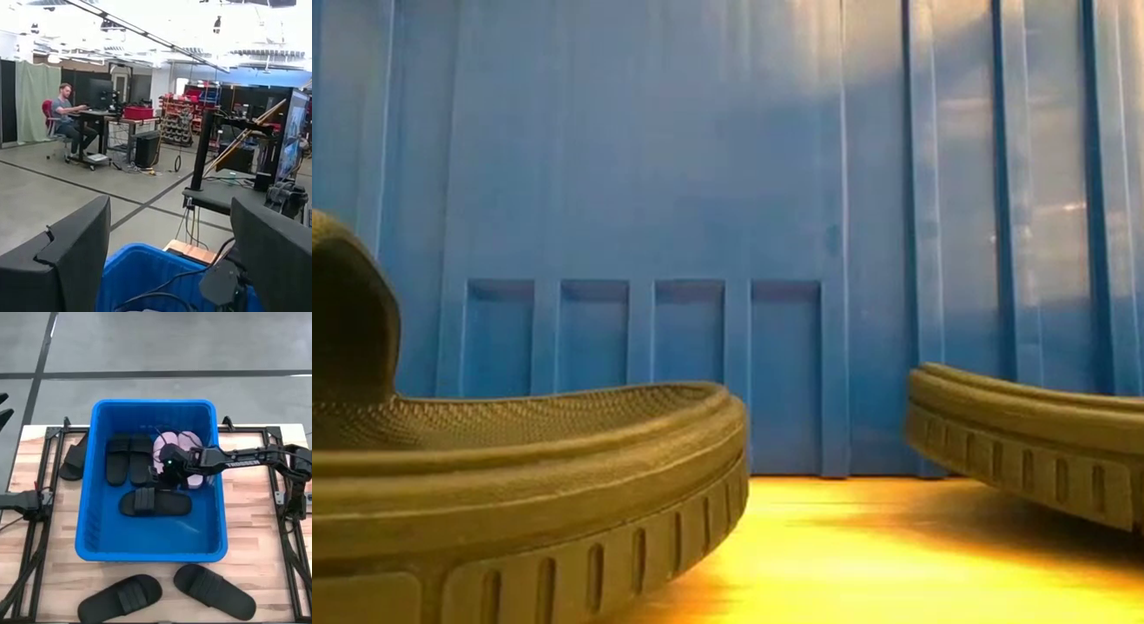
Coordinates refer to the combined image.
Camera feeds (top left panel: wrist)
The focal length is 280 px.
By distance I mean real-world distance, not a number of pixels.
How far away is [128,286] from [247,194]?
918 mm

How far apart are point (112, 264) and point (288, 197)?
1.415 feet

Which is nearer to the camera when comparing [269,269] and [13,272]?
[13,272]

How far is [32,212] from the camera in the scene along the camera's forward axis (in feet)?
9.713

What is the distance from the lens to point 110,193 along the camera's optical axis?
372.8 cm

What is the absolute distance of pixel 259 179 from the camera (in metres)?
1.519

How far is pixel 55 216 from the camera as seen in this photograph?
9.675ft

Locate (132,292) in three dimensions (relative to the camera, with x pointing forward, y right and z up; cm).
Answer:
(73.8, -6.4, -36.3)

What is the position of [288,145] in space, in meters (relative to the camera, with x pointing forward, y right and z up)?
(1.371, 0.640, 0.052)

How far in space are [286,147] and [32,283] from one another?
1439 mm

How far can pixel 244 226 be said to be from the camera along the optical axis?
94mm

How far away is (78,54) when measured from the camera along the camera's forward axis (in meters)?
5.572

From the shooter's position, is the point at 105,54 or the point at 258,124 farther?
the point at 105,54

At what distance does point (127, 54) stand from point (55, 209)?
368.0cm

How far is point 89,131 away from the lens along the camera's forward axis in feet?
16.179

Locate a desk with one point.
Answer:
(95,112)

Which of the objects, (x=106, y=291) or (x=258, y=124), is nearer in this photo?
(x=106, y=291)

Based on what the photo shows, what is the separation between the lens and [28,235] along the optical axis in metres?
2.551
